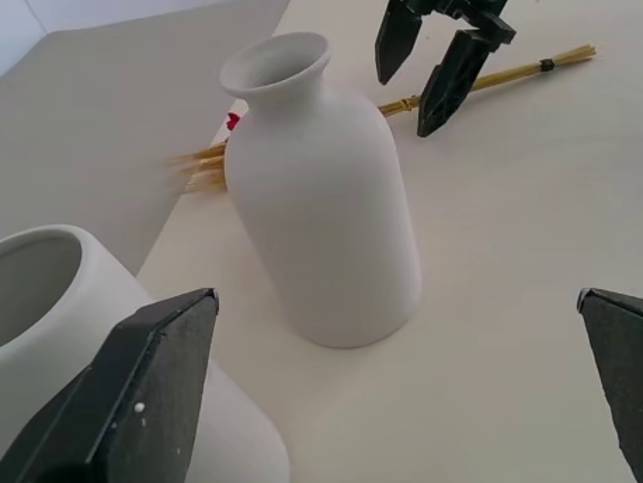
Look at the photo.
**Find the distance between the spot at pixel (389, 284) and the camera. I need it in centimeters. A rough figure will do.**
around 26cm

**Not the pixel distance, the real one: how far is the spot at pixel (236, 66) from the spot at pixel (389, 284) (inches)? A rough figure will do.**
around 5in

